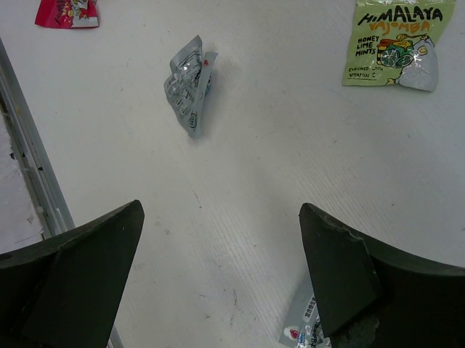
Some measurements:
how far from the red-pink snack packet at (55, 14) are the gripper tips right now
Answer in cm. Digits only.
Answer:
43.4
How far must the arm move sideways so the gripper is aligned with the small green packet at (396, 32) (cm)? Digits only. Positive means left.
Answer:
-16.8
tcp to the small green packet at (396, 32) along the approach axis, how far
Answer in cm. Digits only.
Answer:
21.0
